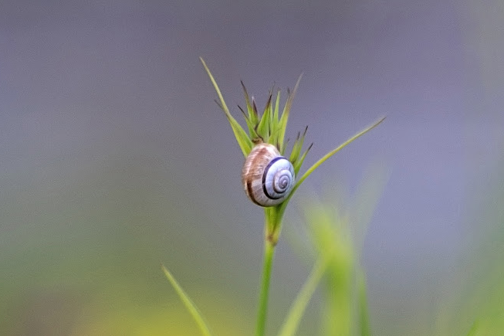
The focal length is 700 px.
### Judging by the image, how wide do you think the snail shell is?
14mm

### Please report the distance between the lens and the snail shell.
156mm

